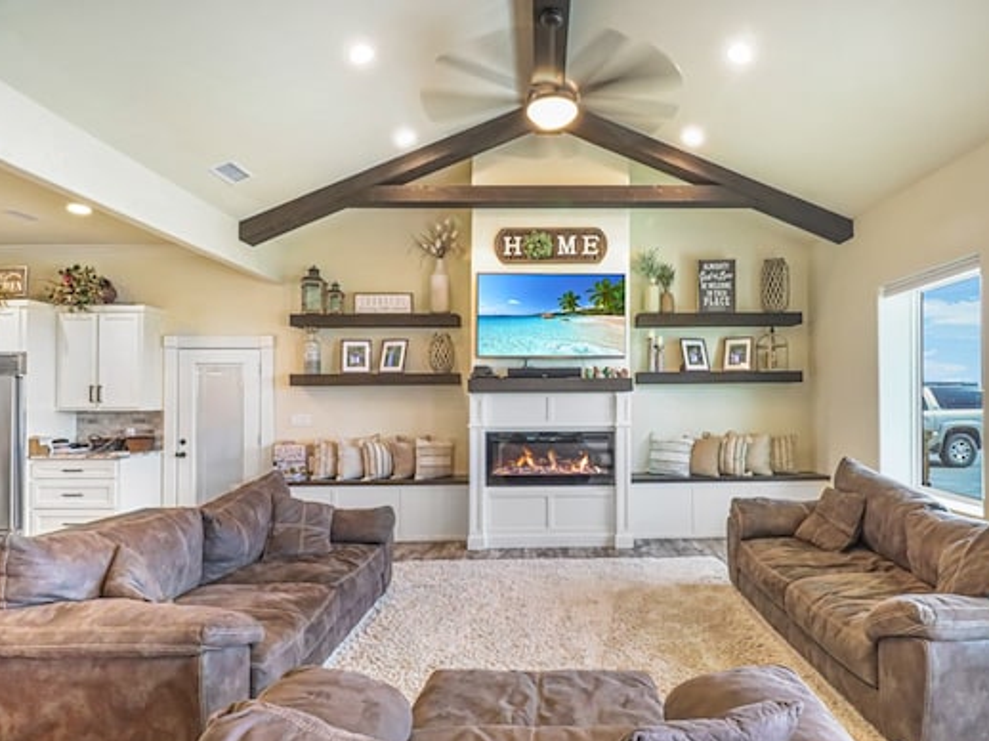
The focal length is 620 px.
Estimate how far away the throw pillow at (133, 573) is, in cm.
257.0
